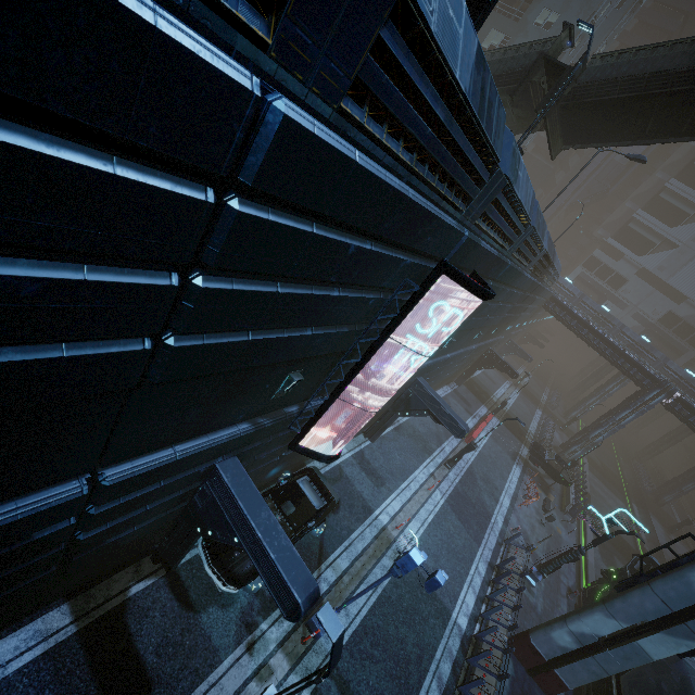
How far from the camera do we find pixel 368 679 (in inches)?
439

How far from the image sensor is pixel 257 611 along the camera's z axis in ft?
35.2

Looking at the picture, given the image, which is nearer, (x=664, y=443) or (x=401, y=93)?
(x=401, y=93)

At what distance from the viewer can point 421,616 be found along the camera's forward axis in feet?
45.5

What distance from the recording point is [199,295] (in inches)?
152

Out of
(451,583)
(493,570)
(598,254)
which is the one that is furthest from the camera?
(598,254)

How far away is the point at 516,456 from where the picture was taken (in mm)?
30516

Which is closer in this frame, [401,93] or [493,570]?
[401,93]

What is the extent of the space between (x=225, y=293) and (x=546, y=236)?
1895 centimetres

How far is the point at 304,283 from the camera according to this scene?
17.2 ft

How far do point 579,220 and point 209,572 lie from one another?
9537 centimetres

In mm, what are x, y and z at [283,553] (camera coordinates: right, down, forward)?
(-1350, 4372, 7383)

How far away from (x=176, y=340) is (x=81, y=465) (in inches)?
108

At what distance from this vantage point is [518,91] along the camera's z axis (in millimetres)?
13875

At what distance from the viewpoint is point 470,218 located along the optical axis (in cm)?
842

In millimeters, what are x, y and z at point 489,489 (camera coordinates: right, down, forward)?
(9749, 9749, 23906)

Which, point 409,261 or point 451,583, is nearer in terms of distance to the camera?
point 409,261

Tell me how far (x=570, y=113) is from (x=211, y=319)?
57.2 ft

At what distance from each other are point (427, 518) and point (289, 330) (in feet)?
53.2

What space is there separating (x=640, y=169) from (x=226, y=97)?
101m

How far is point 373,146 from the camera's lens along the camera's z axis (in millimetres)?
4527

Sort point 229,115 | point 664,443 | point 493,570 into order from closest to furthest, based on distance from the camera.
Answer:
point 229,115
point 493,570
point 664,443

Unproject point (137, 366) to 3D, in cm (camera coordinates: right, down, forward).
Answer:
(-245, 22, 405)
